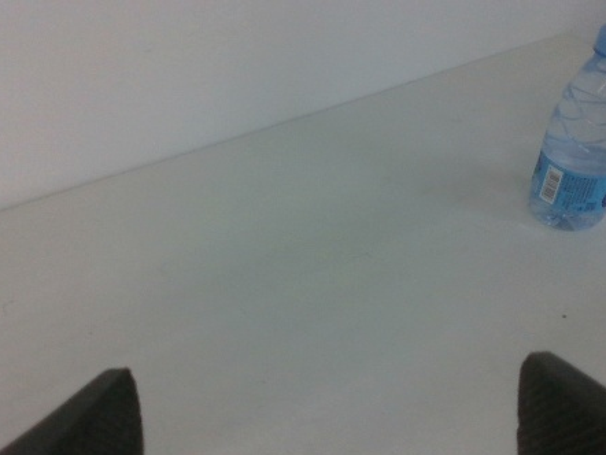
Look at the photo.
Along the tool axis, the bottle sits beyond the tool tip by 36.5cm.
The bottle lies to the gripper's right.
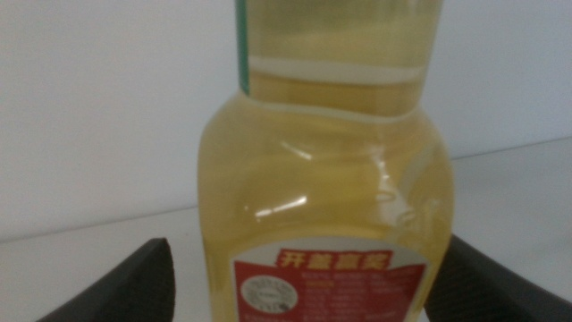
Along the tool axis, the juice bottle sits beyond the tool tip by 16.9cm.
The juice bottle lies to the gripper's right.
